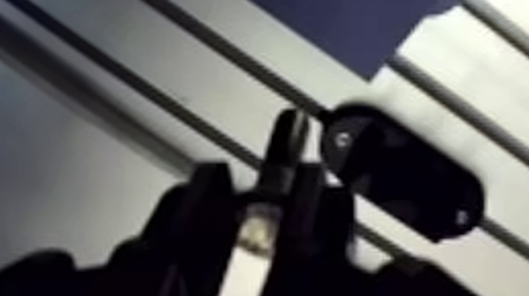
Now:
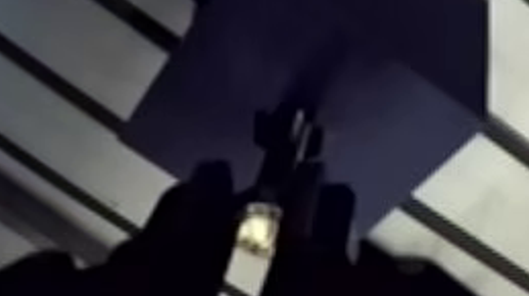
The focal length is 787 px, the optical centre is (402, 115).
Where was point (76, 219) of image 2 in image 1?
[150, 121]
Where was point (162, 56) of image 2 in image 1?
out of view
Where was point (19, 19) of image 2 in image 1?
out of view
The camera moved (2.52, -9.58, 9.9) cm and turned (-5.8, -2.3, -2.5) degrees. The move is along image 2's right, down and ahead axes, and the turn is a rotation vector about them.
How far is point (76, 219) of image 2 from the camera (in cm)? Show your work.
In image 1: (150, 121)
Lens distortion: too large to triangulate
Depth by eye ≈ 34.1 cm
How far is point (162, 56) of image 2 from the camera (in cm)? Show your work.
In image 1: out of view, so can't triangulate
Depth by eye ≈ 28.1 cm
